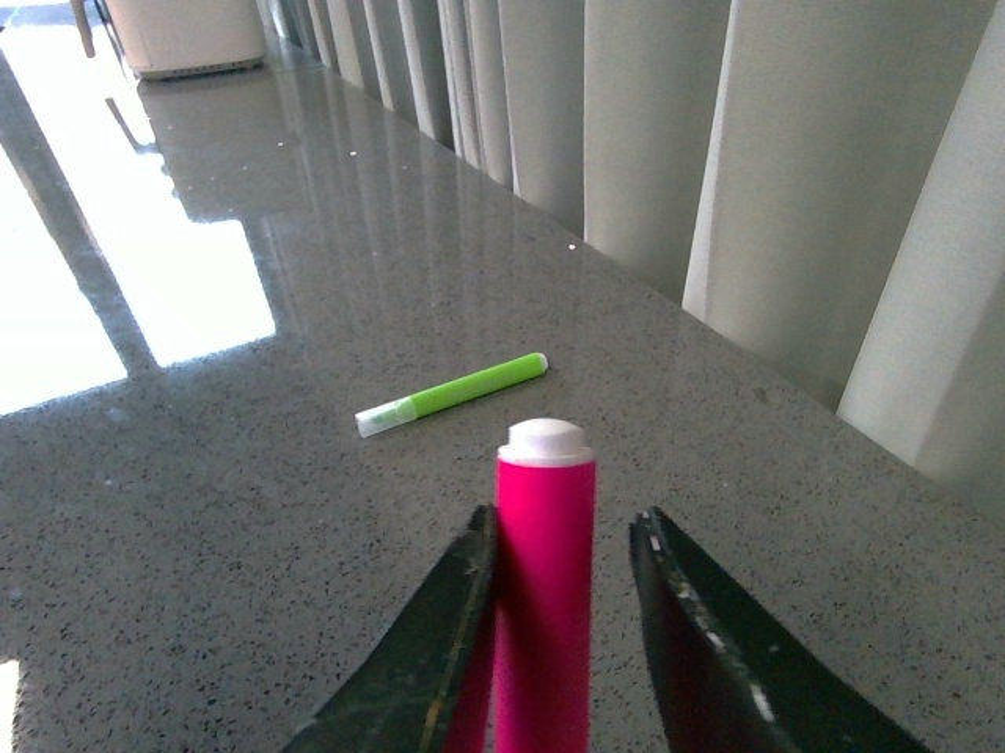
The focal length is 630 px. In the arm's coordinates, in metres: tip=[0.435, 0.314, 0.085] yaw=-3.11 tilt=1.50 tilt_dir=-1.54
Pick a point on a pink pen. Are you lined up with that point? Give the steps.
Pink pen: pixel (545, 482)
Going straight down, the gripper lands at: (552, 524)
Gap right in the image ≈ -0.001 m
Gap up in the image ≈ -0.005 m, ignoring height (the point only appears above the landing spot because of the viewpoint)
Image right, in the arm's axes = (cos(yaw), sin(yaw)) = (cos(-3.11), sin(-3.11)) = (-1.000, -0.032)
Image up, in the arm's axes = (-sin(yaw), cos(yaw)) = (0.032, -1.000)
Move = gap right × image right + gap up × image up = -0.001 × (-1.000, -0.032) + (-0.005) × (0.032, -1.000) = (0.001, 0.005) m
Goal = tip + move = (0.435, 0.314) + (0.001, 0.005) = (0.436, 0.319) m
Length of the move = √(0.001² + 0.005²) = 0.005 m
Lined up (within 0.02 m)? 0.005 < 0.02, so yes
